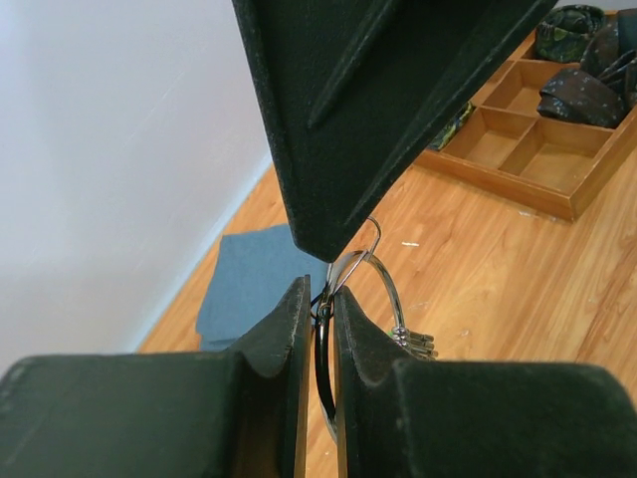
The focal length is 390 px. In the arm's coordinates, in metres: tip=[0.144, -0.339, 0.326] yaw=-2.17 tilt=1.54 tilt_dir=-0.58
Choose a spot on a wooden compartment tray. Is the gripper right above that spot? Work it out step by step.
Wooden compartment tray: pixel (547, 164)
Going straight down, the gripper lands at: (504, 443)
Offset right in the picture ≈ 0.128 m
Offset up in the picture ≈ 0.291 m
Picture right, in the arm's axes = (cos(yaw), sin(yaw)) = (cos(-2.17), sin(-2.17)) = (-0.564, -0.826)
Picture up, in the arm's axes = (-sin(yaw), cos(yaw)) = (0.826, -0.564)
Move = offset right · picture right + offset up · picture up = 0.128 · (-0.564, -0.826) + 0.291 · (0.826, -0.564) = (0.168, -0.270) m
Goal = tip + move = (0.144, -0.339) + (0.168, -0.270) = (0.312, -0.609) m
Length of the move = √(0.168² + (-0.270)²) = 0.318 m
Lined up (within 0.02 m)? 0.318 ≥ 0.02, so no
